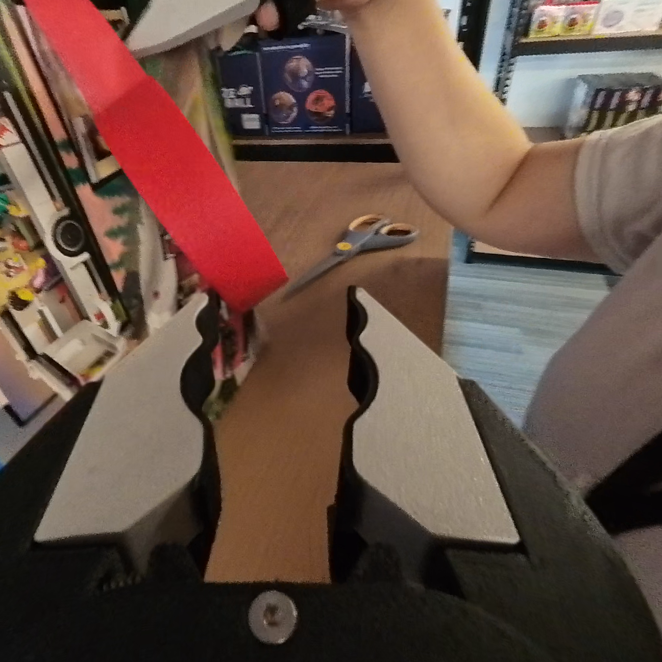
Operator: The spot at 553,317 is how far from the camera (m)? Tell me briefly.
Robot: The range from the camera to the spot at 553,317 is 2.332m.
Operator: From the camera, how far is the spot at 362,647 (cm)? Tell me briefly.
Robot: The range from the camera to the spot at 362,647 is 4.8cm.
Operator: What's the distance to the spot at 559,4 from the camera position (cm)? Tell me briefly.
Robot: The distance between the lens and the spot at 559,4 is 198.4cm.
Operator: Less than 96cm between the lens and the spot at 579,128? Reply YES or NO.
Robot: NO.
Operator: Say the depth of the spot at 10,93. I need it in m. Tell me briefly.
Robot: The distance between the lens and the spot at 10,93 is 0.126m.
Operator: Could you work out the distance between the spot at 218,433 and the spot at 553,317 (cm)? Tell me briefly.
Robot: Between the spot at 218,433 and the spot at 553,317, the distance is 238.2cm.
